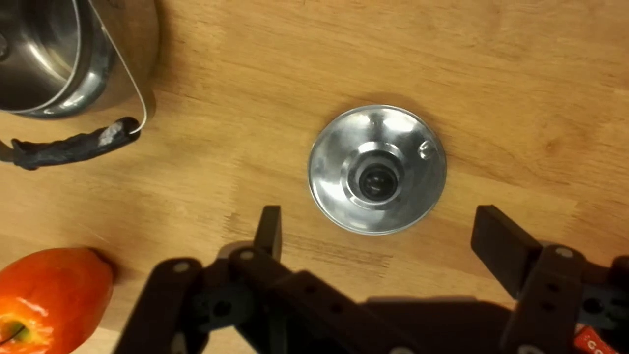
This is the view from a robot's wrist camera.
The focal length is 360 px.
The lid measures 3.7 inches across.
